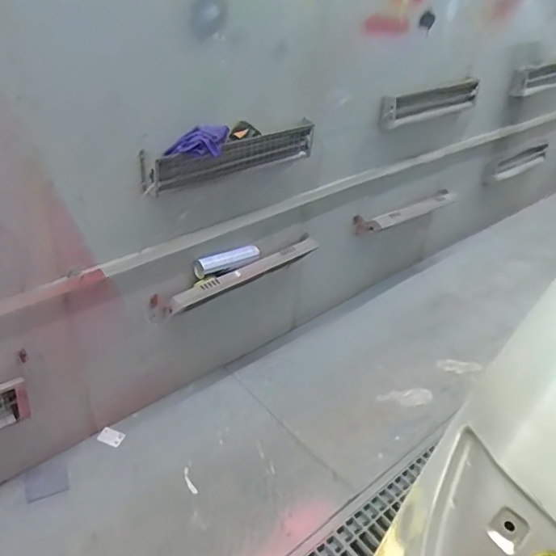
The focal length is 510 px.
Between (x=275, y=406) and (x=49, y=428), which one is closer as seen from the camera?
(x=49, y=428)

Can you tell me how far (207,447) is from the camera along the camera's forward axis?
6.060 ft

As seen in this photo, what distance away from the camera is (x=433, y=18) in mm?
1916

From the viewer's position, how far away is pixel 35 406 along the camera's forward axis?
1.681 meters

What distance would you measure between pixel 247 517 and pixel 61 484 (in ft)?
2.053

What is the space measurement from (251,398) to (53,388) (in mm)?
731

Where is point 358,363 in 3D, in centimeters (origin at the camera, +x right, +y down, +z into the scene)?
(35.2, 37.4, 225.3)

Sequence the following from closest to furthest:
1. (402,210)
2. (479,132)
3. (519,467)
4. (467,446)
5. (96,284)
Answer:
(519,467) → (467,446) → (96,284) → (402,210) → (479,132)

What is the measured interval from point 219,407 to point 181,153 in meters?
1.008

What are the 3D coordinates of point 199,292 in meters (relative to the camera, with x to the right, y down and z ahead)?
(-0.272, 0.052, 1.776)

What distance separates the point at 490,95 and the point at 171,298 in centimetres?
186.7

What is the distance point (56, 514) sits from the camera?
1626mm

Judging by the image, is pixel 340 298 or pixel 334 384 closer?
pixel 334 384

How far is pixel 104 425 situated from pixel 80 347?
39.1cm

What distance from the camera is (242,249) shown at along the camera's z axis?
1.863 m

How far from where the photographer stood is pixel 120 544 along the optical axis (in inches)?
61.29

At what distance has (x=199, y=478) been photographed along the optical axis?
1746mm

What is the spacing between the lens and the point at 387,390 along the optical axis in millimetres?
2112

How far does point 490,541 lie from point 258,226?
1599mm

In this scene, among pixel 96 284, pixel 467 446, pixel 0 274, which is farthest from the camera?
pixel 96 284

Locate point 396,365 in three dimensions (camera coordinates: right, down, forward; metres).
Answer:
(0.513, 0.380, 2.229)

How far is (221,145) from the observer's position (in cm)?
152.3

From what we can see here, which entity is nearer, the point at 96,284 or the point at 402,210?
the point at 96,284
